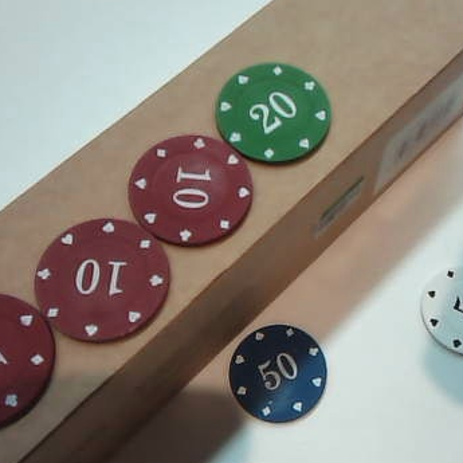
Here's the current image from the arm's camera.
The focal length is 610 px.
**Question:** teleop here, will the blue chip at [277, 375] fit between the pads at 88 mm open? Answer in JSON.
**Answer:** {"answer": true}

